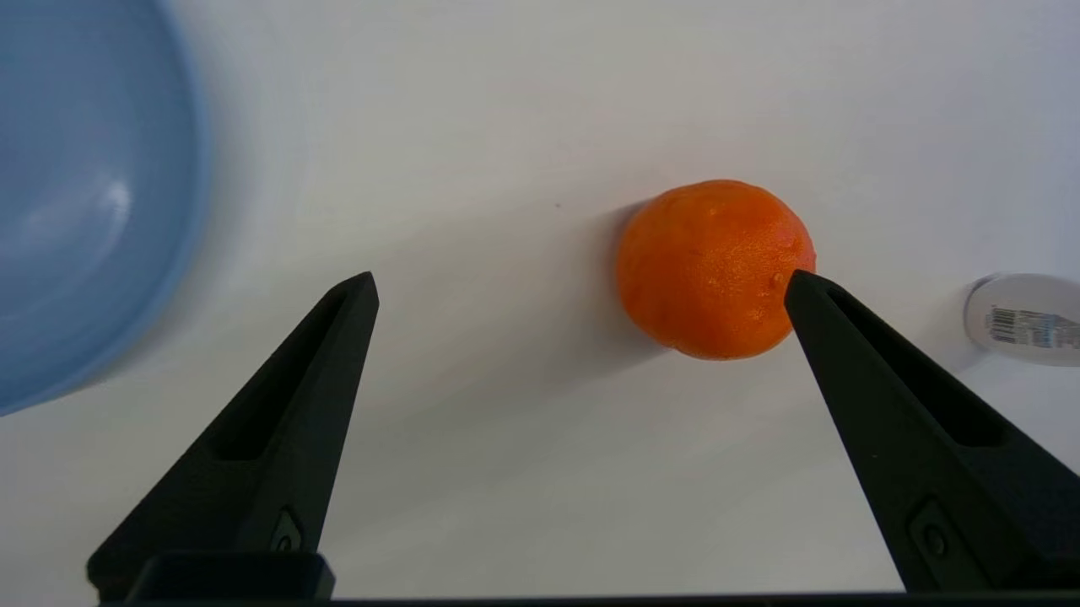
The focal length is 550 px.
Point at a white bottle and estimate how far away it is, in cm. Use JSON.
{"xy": [1022, 310], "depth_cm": 29.1}
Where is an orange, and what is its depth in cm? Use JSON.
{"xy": [714, 247], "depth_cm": 19.3}
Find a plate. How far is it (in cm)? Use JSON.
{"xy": [103, 116], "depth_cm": 19.1}
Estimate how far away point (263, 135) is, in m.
0.210
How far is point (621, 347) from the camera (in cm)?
26.2
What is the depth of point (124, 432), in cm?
21.2
